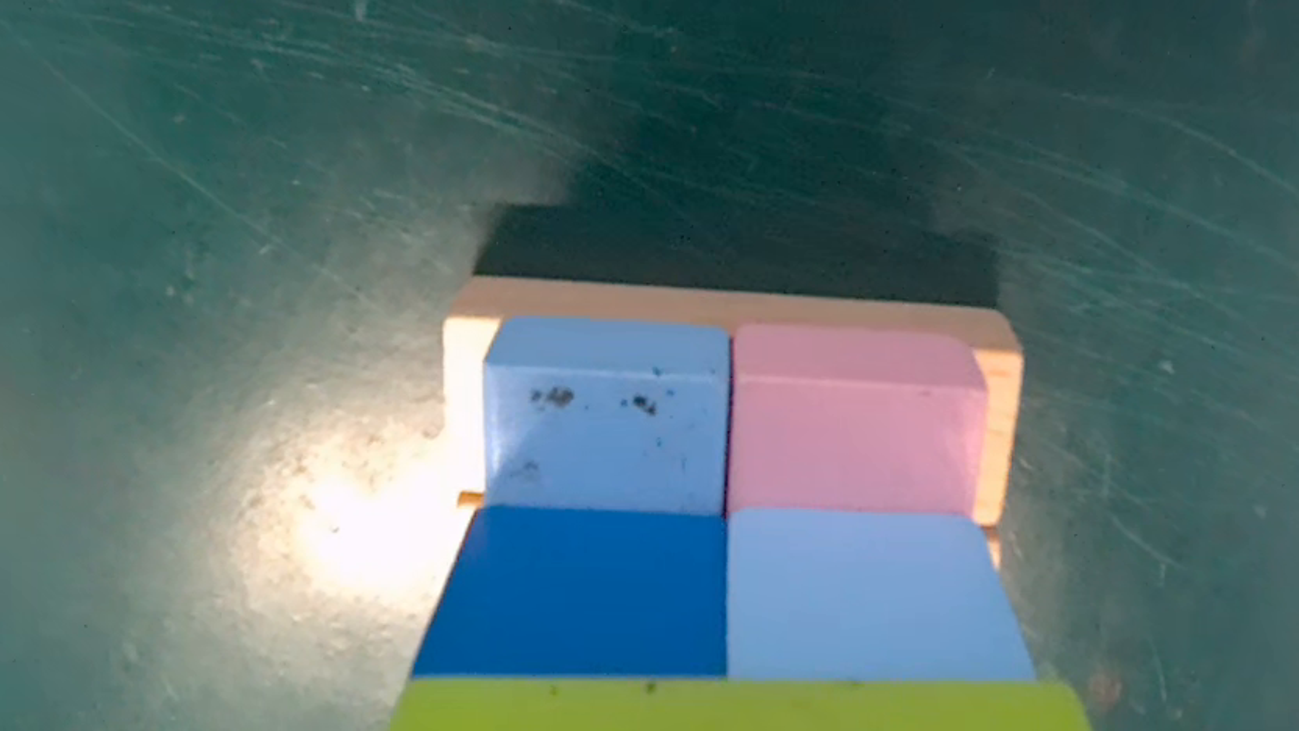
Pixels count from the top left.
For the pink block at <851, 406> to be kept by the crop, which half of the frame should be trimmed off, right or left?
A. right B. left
B.

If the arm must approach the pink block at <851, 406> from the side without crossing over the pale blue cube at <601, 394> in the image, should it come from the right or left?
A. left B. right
B.

